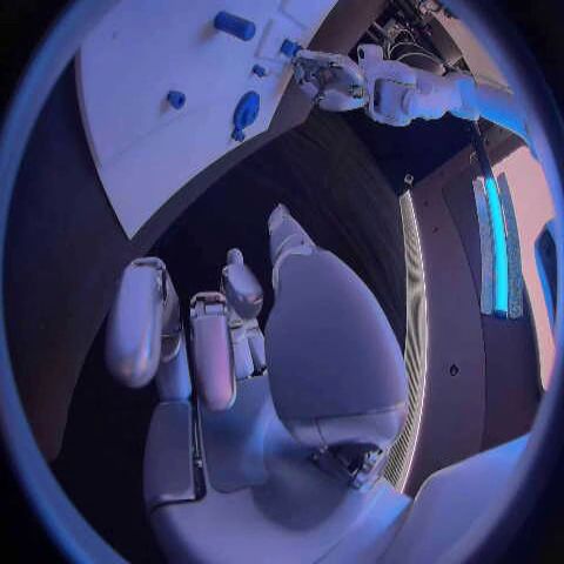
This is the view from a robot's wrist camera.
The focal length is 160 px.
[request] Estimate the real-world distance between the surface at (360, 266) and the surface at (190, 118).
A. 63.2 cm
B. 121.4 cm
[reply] B.
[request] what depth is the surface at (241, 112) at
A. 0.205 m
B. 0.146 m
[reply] A.
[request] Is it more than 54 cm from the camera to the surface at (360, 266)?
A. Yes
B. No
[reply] A.
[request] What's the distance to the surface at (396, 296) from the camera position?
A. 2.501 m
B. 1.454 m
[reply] B.
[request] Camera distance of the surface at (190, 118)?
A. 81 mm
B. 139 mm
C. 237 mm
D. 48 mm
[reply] B.
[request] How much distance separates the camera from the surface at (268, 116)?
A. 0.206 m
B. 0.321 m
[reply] B.
